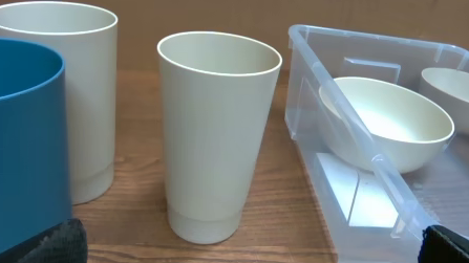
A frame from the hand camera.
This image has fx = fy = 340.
The off-center distance of the container @ (461, 193) from the gripper centerline is 25.2cm right.
For the fingertips to be even with the container @ (461, 193), the arm must advance 26.1cm.
